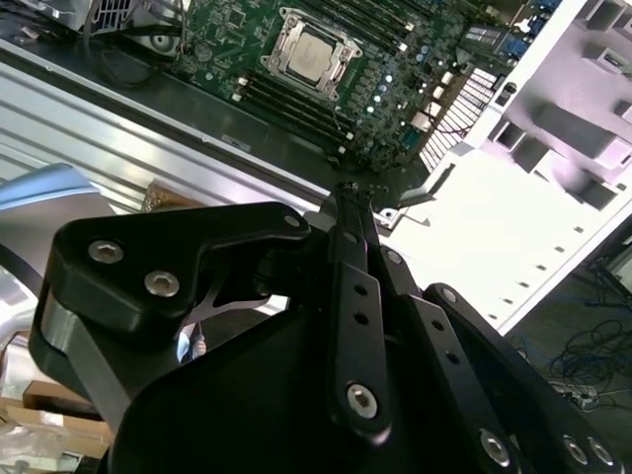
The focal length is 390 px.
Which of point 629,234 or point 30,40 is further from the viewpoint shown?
point 629,234

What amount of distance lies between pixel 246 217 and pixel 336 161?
0.403m

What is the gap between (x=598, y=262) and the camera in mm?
1584

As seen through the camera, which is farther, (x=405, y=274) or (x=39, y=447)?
(x=39, y=447)

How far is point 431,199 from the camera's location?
383 millimetres

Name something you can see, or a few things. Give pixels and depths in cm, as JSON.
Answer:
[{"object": "cpu", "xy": [314, 51], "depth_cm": 44.1}]

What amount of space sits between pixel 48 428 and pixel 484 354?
3.789ft

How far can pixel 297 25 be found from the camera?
42.9 cm

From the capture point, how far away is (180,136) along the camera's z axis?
0.351m

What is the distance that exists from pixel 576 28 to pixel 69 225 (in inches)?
21.63

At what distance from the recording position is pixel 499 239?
1.963ft

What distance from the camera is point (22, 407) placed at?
2.946ft

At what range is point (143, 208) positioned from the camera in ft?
1.892

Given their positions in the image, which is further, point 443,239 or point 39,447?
point 39,447

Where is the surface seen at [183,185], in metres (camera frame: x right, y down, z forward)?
(-0.191, -0.072, 0.565)

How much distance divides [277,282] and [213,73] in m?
0.424

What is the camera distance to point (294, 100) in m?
0.474

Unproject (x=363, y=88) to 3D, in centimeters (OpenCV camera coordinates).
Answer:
(5.8, -17.4, 46.3)
